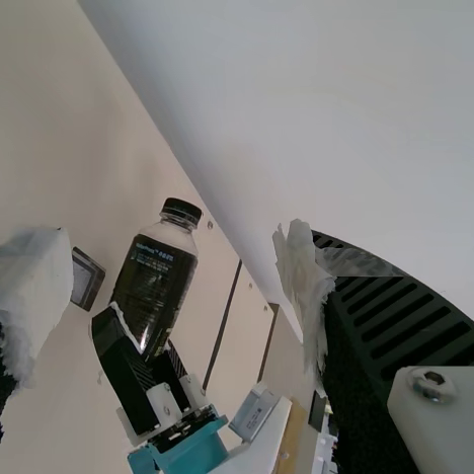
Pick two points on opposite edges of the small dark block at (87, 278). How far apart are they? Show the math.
Real span ≈ 6.2 cm
Endpoints: (87, 310), (88, 256)
Span in pixels = √((88 − 87)² + (310 − 256)²) = 54 px
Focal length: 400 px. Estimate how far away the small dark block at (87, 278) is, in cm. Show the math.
Distance = focal length × real span ÷ span in pixels = 400 × 6.2 ÷ 54 = 45.9 cm
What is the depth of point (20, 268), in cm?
9.8
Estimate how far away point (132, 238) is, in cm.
50.7
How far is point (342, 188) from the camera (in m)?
0.58
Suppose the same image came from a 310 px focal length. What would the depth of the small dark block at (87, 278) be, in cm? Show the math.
Distance = focal length × real span ÷ span in pixels = 310 × 6.2 ÷ 54 = 35.6 cm
